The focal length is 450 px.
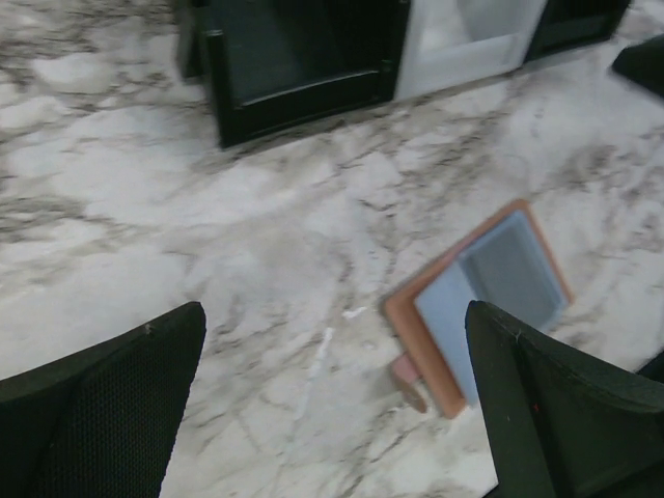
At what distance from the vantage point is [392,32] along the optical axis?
26.8cm

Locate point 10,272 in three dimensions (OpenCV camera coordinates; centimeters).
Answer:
(-16.4, 1.2, 23.7)

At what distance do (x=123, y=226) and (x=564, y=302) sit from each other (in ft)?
1.111

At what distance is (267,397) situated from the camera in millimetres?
281

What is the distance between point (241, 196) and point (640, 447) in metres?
0.253

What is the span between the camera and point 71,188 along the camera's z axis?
0.250 meters

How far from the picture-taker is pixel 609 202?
0.414 m

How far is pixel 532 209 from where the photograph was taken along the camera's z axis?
37.6 centimetres

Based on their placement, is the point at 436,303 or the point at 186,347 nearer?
the point at 186,347

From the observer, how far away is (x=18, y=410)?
6.8 cm

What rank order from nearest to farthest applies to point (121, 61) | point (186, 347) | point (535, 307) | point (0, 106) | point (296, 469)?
point (186, 347) < point (0, 106) < point (121, 61) < point (296, 469) < point (535, 307)

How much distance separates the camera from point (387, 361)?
0.315 metres

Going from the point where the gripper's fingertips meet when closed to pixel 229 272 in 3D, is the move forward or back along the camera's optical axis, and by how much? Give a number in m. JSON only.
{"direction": "forward", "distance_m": 0.129}

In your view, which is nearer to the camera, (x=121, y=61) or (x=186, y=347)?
(x=186, y=347)

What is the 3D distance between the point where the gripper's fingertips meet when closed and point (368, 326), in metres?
0.167

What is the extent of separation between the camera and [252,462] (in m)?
0.275

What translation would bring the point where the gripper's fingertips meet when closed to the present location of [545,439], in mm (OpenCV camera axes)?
(42, 18, -62)

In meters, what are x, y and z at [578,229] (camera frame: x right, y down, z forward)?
(0.224, -0.017, 0.396)

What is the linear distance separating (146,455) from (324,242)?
0.674ft

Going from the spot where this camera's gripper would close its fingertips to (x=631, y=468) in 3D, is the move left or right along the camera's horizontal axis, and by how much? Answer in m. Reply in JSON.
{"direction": "right", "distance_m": 0.041}

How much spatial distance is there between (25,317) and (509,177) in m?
0.346

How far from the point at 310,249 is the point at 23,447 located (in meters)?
0.234

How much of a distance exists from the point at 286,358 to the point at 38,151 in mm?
180

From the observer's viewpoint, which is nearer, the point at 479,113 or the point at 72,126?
the point at 72,126

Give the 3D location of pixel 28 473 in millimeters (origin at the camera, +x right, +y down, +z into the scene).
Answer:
(-46, 34, 70)

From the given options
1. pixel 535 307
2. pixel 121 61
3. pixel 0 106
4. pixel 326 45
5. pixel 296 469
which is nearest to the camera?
pixel 0 106

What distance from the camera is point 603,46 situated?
0.426 metres
